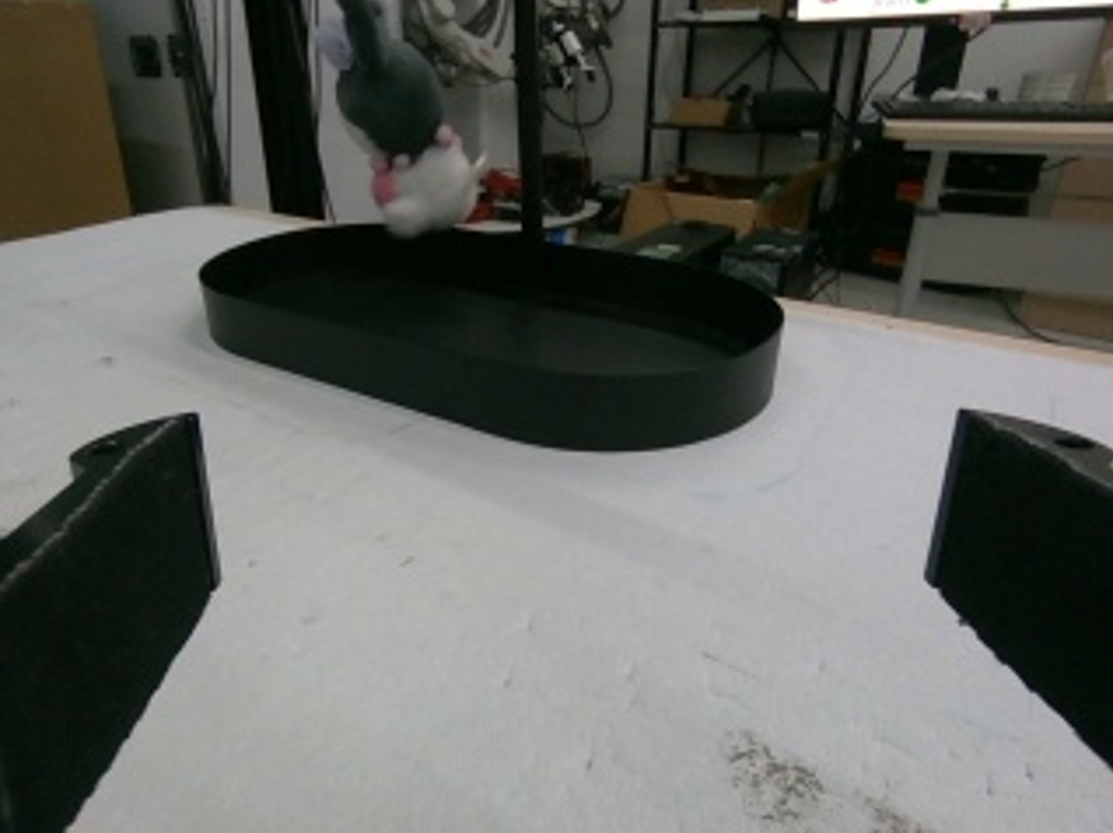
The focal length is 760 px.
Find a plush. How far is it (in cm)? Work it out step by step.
Position in the image: (425, 176)
Edge pixels: (348, 130), (434, 92)
Size in pixels = √((434 − 348)² + (130 − 92)²) = 94 px
Real size ≈ 5.0 cm
Depth = focal length × real size / size in pixels = 760 × 5.0 / 94 = 40.4 cm
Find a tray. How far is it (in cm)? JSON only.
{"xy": [568, 348], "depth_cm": 35.7}
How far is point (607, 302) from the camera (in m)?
0.402
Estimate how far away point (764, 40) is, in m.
2.945
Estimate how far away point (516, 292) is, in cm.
43.0
